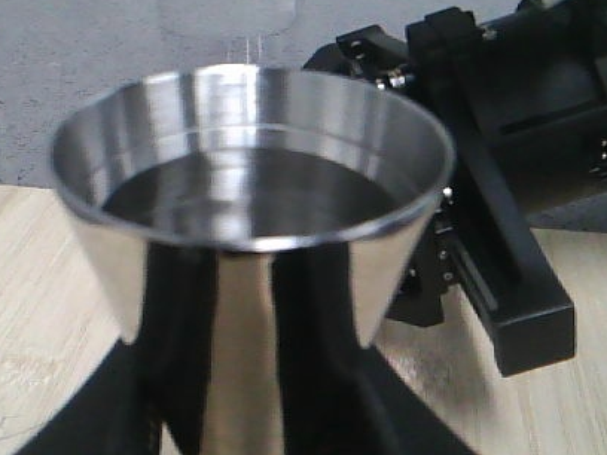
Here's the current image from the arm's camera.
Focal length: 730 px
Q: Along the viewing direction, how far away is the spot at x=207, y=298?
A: 7.1 cm
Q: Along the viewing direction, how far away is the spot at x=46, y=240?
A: 28.6 cm
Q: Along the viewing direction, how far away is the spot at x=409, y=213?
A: 7.4 cm
